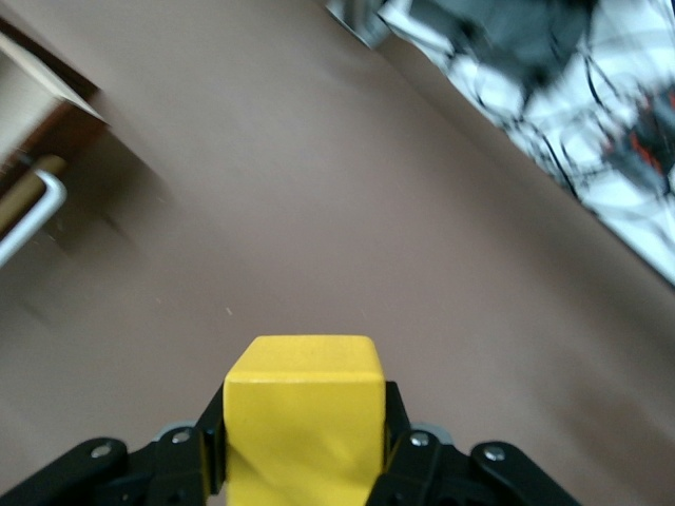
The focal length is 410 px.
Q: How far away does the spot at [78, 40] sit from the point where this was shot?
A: The depth of the spot at [78, 40] is 58.9 centimeters.
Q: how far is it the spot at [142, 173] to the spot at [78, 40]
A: From the spot at [142, 173] to the spot at [78, 40] it is 21.8 centimeters.
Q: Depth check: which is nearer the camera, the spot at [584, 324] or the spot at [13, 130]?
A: Comparing the spot at [584, 324] with the spot at [13, 130], the nearer to the camera is the spot at [13, 130].
